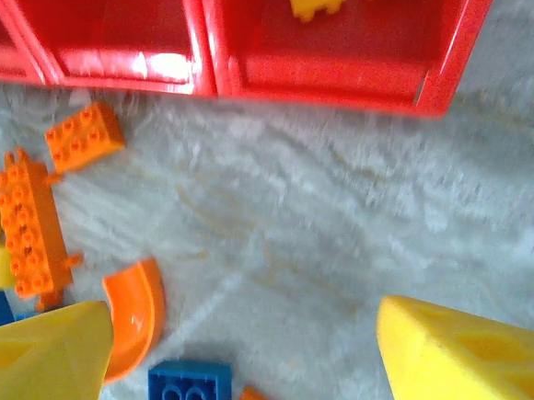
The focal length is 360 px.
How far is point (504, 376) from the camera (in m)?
0.056
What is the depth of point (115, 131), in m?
0.252
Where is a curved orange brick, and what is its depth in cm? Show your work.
Pixel: (133, 290)
Edges: (133, 265), (134, 367)
Size in the image = √((134 - 133)² + (367 - 265)²) = 102 px
Physical size ≈ 6.4 cm
Distance from the camera = focal length · physical size / size in the image = 360 · 6.4 / 102 = 22.6 cm
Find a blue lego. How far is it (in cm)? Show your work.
Pixel: (185, 380)
Edges: (148, 380), (230, 380)
Size in the image = 230 - 148 = 82 px
Physical size ≈ 5.0 cm
Distance from the camera = focal length · physical size / size in the image = 360 · 5.0 / 82 = 22.0 cm
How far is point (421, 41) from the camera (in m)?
0.202
